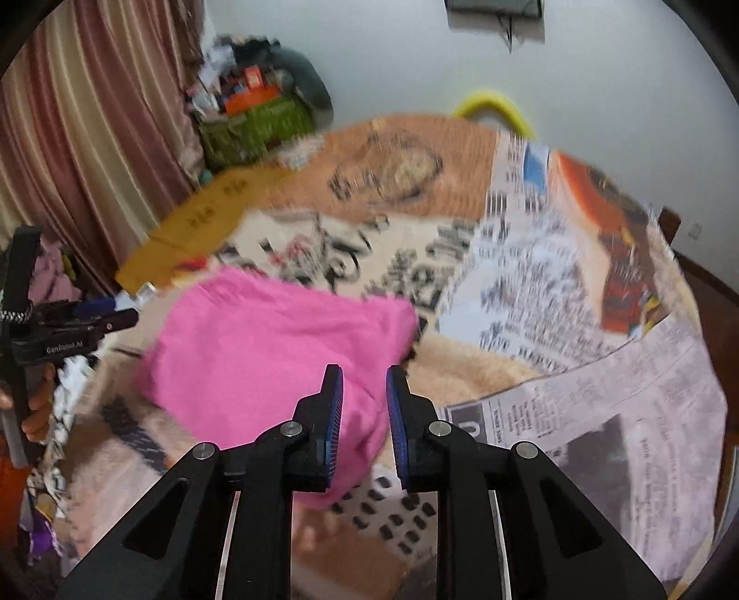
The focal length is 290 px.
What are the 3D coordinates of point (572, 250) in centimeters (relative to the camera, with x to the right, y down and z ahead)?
(22.7, -6.0, 23.8)

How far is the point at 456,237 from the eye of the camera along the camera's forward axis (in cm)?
30.4

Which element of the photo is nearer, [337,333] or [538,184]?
[337,333]

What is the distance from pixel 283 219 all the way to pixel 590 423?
50.6 centimetres

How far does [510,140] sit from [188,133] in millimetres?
1714

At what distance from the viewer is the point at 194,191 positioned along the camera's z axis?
1367 millimetres

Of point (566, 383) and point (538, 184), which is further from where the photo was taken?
point (538, 184)

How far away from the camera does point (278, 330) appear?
0.22m

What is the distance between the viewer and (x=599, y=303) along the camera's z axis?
0.20m

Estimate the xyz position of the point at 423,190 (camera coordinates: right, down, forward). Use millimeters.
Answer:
(105, -192, 435)

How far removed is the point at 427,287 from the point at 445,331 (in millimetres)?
54

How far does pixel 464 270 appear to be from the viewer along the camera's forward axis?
0.25 metres

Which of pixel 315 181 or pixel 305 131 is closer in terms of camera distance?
pixel 315 181

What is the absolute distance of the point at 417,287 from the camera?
249mm

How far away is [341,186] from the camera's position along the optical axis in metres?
0.51

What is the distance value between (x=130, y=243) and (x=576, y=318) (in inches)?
67.57

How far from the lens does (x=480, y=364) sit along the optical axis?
184mm
